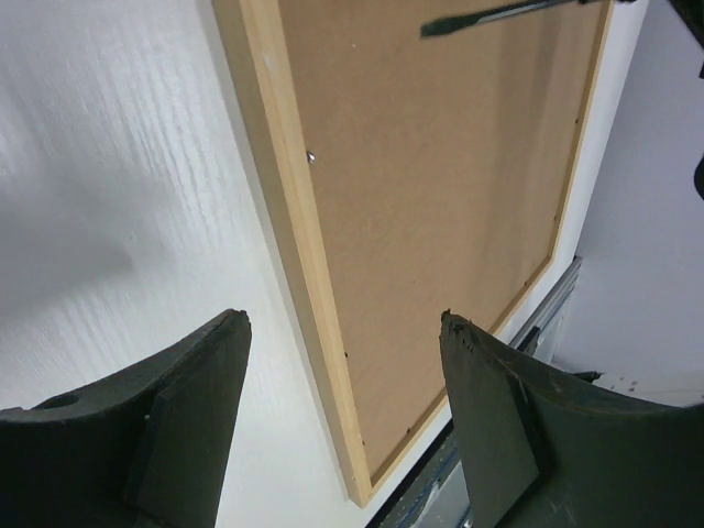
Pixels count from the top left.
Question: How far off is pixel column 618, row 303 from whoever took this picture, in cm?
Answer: 83.5 centimetres.

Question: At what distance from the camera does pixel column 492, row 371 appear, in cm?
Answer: 9.4 centimetres.

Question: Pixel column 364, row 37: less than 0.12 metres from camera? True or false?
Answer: False.

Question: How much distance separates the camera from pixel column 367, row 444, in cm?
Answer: 34.9 centimetres.

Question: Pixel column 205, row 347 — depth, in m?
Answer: 0.105 metres.

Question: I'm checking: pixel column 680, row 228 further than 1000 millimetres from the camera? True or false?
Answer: False.

